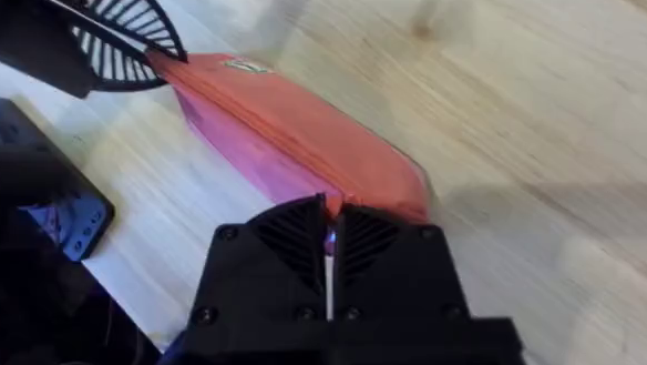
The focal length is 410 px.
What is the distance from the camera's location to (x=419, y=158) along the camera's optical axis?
310 mm

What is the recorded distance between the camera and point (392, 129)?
31.6cm

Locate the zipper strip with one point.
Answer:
(267, 128)

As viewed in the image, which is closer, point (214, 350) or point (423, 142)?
point (214, 350)

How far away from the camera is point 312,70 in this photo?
33.6 cm

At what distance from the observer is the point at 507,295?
0.291m

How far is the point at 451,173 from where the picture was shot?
0.992ft

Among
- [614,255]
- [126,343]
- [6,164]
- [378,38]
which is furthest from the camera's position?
[126,343]

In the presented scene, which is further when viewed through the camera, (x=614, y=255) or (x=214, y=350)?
(x=614, y=255)

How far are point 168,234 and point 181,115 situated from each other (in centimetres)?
11.2

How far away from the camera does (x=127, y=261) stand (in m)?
0.396

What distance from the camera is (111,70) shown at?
0.262 m

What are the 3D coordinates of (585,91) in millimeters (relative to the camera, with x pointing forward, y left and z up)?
(275, -179, 62)

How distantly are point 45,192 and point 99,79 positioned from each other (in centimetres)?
21.7

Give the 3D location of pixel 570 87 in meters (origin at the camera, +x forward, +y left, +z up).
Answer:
(0.278, -0.171, 0.066)

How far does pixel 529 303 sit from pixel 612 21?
20.1cm

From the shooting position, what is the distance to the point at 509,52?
0.289 meters

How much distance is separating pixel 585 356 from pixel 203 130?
1.030ft
